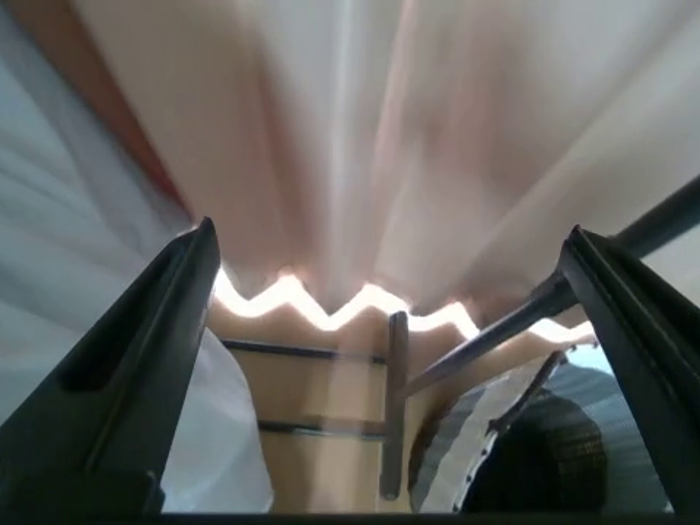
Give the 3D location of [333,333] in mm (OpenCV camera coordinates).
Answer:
(-36, 163, 1083)

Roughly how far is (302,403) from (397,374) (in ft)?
0.71

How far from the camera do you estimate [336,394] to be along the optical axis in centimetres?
104.4

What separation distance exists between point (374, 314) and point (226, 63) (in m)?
0.73

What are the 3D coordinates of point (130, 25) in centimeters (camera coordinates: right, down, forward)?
(-19.3, -21.0, 41.7)

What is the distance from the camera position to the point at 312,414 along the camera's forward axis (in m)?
1.03

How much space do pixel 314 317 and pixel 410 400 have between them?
0.934ft

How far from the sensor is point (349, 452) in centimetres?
102.7

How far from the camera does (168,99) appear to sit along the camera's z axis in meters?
0.51

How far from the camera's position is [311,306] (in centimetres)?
109.6

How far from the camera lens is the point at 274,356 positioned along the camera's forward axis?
3.453ft

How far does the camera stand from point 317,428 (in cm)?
102.1

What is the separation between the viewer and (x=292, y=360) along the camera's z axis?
105.3 cm

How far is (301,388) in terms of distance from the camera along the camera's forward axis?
3.413ft

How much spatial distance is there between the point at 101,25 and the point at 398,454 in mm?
861

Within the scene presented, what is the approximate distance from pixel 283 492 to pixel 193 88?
830mm

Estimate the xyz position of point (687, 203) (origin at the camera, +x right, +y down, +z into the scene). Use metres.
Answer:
(0.151, -0.026, 0.205)

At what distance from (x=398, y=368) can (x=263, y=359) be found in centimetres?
30.1
